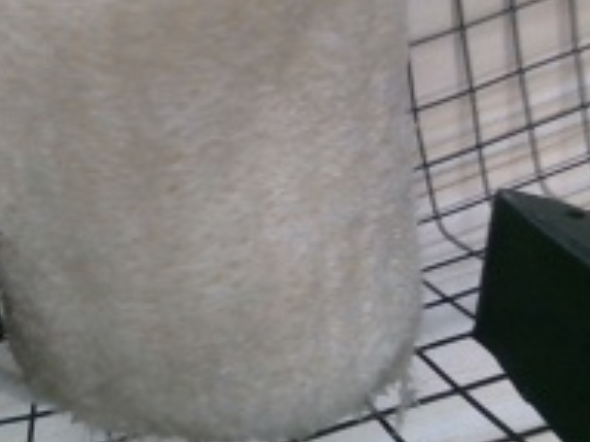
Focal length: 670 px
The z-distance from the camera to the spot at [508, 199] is 0.099 m.
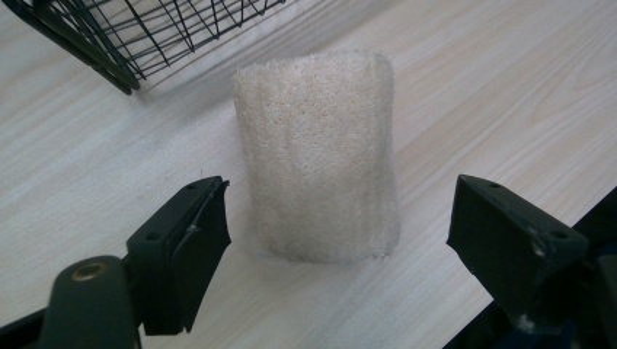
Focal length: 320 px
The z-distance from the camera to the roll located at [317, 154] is 0.108 m.
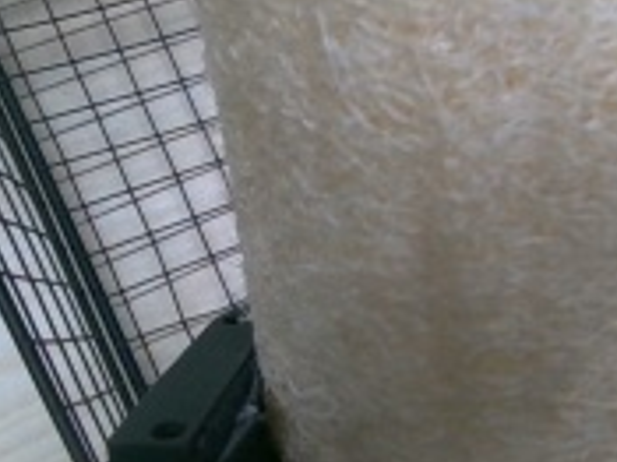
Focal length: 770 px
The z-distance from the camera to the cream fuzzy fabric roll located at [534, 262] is 0.047 m.
